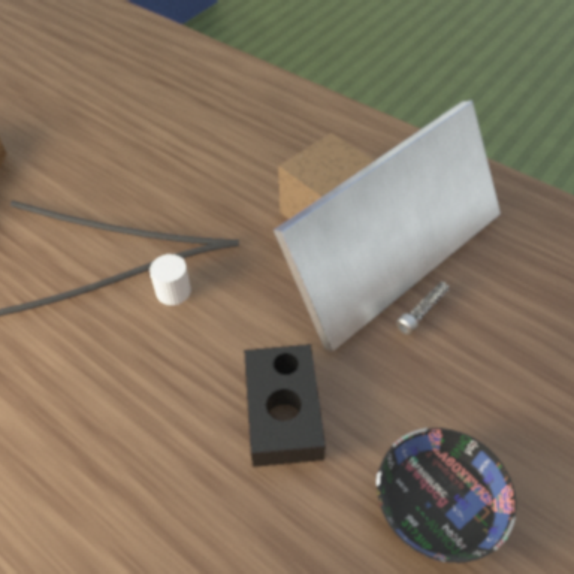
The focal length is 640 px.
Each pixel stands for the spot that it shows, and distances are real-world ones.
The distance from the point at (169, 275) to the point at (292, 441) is 5.4 inches.
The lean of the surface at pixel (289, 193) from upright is 0°.
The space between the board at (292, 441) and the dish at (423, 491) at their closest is 1.2 inches.
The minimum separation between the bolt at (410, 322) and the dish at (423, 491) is 2.9 inches.
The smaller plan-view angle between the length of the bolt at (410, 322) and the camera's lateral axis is 47°.
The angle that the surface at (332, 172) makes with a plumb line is 90°.
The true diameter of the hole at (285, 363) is 0.6 inches.
